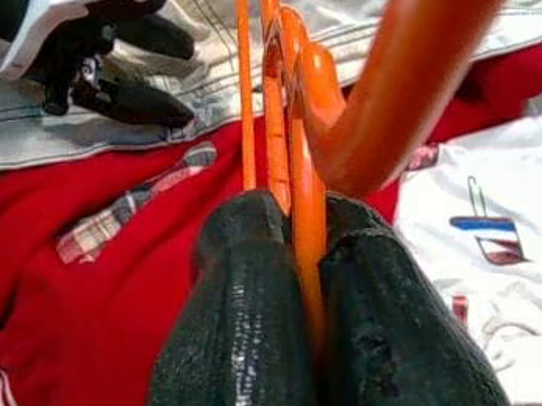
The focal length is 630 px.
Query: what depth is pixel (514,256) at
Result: 33.4 centimetres
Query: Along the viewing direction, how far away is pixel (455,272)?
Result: 32.0 centimetres
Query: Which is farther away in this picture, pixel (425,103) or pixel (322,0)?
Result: pixel (322,0)
